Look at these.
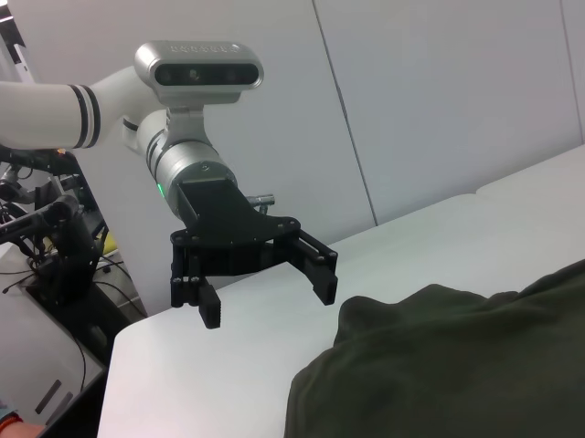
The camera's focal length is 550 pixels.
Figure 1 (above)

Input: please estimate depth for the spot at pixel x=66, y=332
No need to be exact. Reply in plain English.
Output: About 1613 mm.
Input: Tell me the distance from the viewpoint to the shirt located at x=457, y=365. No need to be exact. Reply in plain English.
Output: Looks like 478 mm.
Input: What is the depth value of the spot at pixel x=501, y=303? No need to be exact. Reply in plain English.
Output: 527 mm.
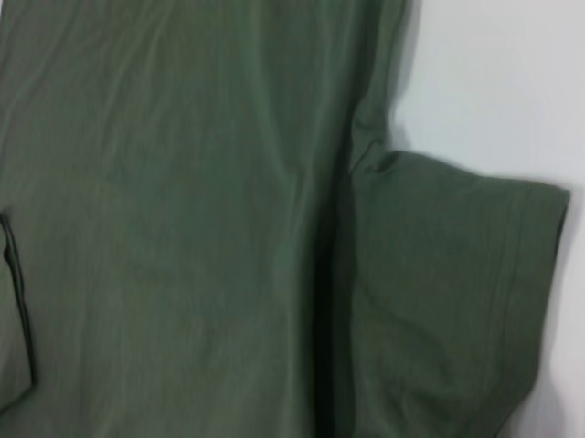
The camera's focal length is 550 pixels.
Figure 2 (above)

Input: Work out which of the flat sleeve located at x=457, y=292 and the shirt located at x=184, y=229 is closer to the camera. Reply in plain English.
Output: Pretty sure it's the flat sleeve.
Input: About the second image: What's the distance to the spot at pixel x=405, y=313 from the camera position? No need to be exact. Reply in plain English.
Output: Roughly 237 mm from the viewpoint.
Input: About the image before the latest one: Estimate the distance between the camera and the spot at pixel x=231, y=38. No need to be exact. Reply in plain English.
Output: 781 mm.
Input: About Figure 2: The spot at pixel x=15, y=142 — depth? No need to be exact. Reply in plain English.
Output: I'd say 525 mm.
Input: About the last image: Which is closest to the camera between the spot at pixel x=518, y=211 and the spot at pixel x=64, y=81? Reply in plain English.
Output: The spot at pixel x=518, y=211 is in front.
